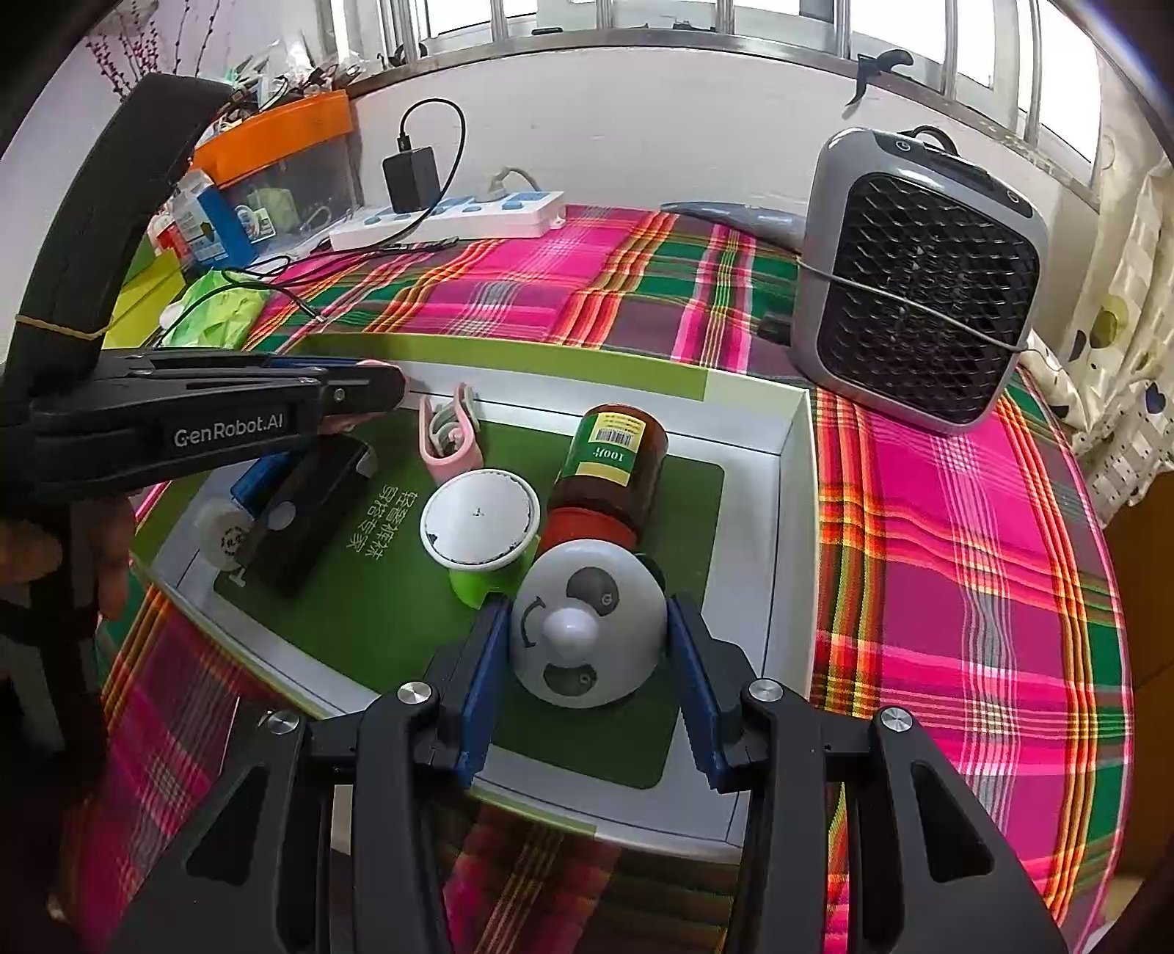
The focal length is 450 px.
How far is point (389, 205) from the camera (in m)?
0.556
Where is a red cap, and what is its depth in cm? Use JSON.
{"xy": [590, 528], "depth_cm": 12.1}
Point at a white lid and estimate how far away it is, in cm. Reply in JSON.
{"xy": [481, 525], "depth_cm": 11.8}
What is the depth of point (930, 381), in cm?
15.2
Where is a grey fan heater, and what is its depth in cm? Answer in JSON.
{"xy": [925, 294], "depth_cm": 13.0}
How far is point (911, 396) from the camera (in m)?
0.161
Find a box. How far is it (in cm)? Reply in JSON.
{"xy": [797, 470], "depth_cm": 13.8}
